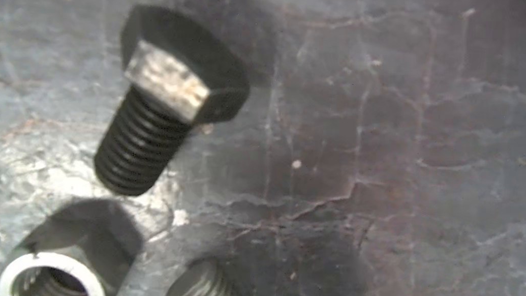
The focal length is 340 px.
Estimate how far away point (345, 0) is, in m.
0.072
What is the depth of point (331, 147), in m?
0.082
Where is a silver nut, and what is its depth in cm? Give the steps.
Position in the image: (68, 266)
Endpoints: (20, 243), (116, 293)
Size in the image = sqrt((116 - 20)**2 + (293 - 243)**2) = 108 px
Physical size ~ 2.3 cm
Depth = focal length * physical size / size in the image = 340 * 2.3 / 108 = 7.2 cm
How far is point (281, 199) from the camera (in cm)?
8.6
